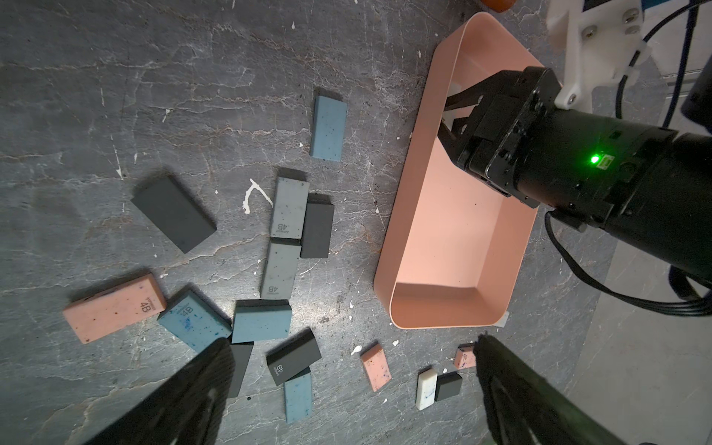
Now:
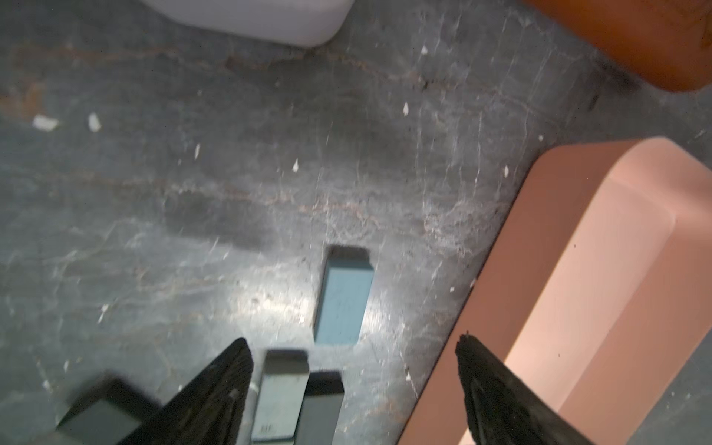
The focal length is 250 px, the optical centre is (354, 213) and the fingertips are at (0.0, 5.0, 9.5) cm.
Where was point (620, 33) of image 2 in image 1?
out of view
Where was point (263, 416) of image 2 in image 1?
[279, 215]
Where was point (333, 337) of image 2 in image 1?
[324, 155]
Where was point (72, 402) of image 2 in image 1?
[137, 190]
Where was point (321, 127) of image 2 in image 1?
[307, 2]
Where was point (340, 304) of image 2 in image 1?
[327, 125]
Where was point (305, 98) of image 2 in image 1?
out of view
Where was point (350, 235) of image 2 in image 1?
[329, 82]
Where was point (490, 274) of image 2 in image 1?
[419, 128]
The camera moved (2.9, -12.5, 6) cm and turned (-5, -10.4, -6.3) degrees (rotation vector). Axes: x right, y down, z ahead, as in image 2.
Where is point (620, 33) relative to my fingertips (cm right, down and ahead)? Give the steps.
Same point in image 1: out of view, so can't triangulate
Depth ≈ 11.5 cm
Right of the camera ≈ 12.3 cm
Down from the camera ≈ -7.8 cm
From the fingertips = (right, down, depth) - fingertips = (12.3, -7.8, 11.5) - (0.0, 5.0, 9.5) = (12.3, -12.8, 2.0) cm
If I closed now, would that point be between the fingertips? no
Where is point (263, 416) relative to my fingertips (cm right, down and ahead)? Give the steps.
Same point in image 1: (279, 215)
Lens distortion: small
Corrected for the turn = (279, 215) rotated by (5, 10.4, 6.3) degrees = (328, 188)
Disparity in y = 188 - 416 = -228 px
Pixels from centre = 188 - 213 = -25 px
Depth = (focal length * move down - pixels from centre * move ahead) / disparity = (250 * (-12.5) - (-25) * 6) / (-228) = (-3125 - (-150)) / (-228) = -2975 / (-228) = 13.0 cm
Right of the camera ≈ -4.8 cm
Down from the camera ≈ 10.0 cm
From the fingertips = (right, down, depth) - fingertips = (-4.8, 10.0, 13.0) - (0.0, 5.0, 9.5) = (-4.8, 5.0, 3.5) cm
If I closed now, would that point be between the fingertips? no
